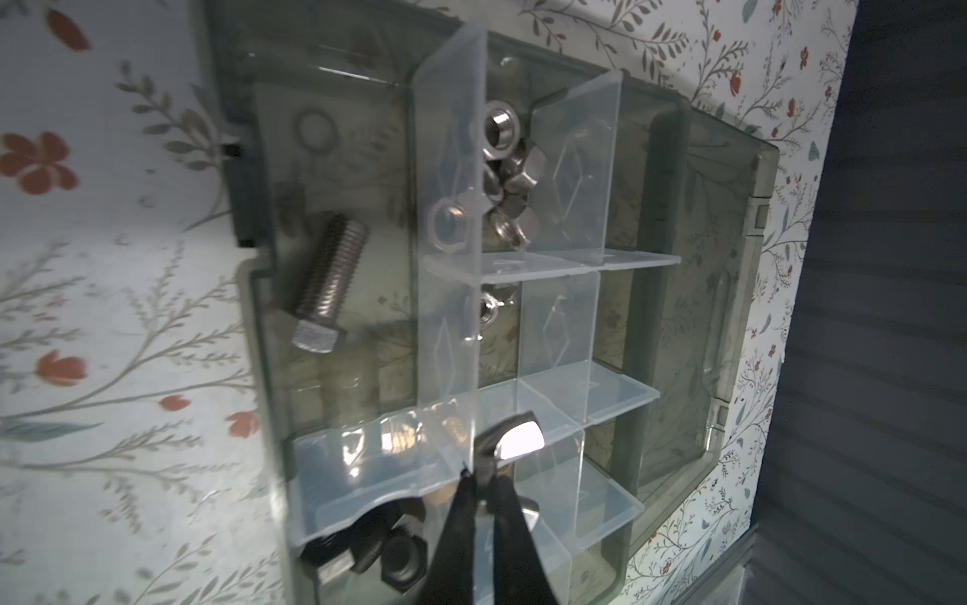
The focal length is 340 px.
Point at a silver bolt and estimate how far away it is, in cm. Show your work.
Position in the image: (326, 285)
Edge pixels: (310, 352), (347, 217)
Span in the image = √((347 - 310)² + (352 - 217)²) = 140 px
Physical span ≈ 5.0 cm
Depth = focal length · physical span / span in the image = 340 · 5.0 / 140 = 12.1 cm
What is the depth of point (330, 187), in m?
0.14
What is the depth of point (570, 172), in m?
0.15
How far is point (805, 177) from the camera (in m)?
0.37
